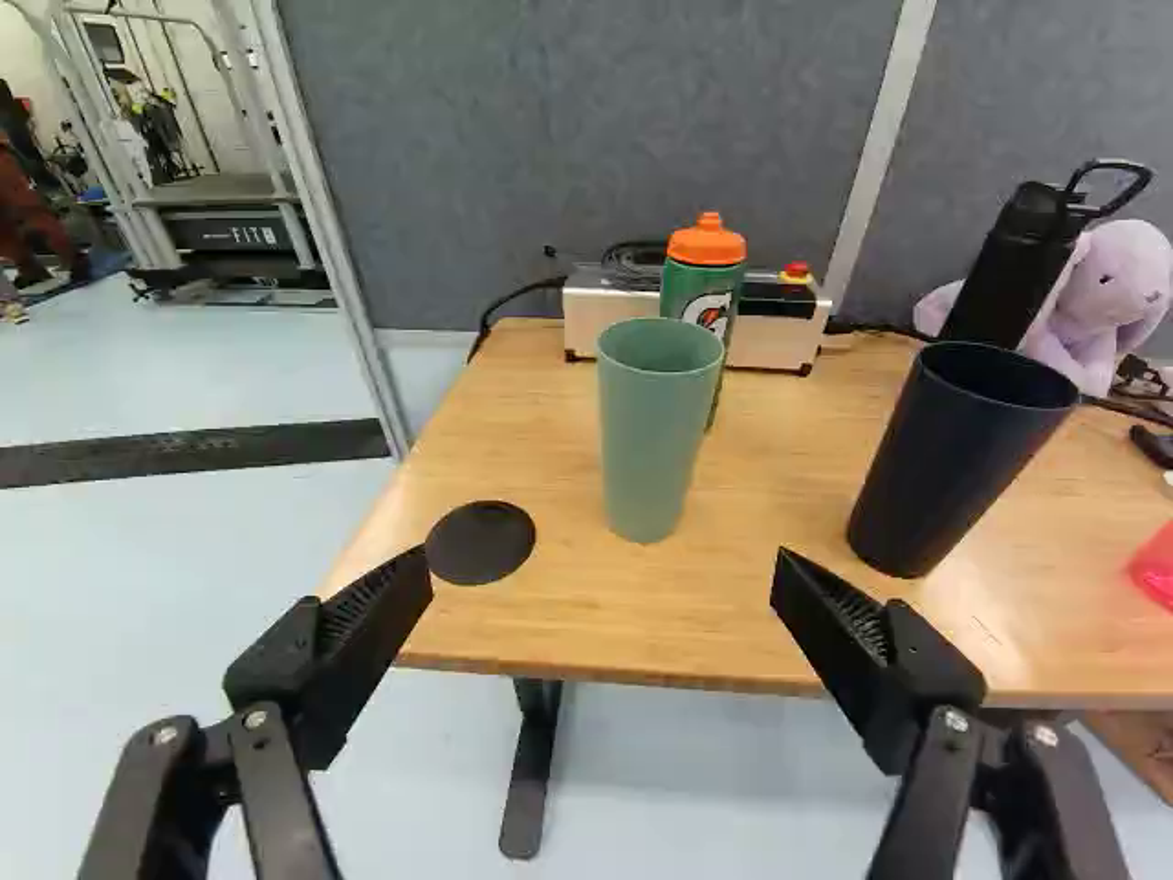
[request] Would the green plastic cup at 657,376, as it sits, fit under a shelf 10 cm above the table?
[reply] nope
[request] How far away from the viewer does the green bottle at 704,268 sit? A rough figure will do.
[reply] roughly 38 cm
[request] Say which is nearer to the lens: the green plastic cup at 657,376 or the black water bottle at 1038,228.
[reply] the green plastic cup
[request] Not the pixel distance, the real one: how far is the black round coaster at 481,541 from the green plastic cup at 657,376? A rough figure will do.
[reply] roughly 21 cm
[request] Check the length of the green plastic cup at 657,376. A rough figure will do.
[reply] roughly 18 cm
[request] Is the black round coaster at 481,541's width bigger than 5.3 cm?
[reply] yep
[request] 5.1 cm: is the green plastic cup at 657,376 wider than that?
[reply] yep
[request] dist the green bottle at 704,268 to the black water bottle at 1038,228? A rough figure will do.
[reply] roughly 31 cm
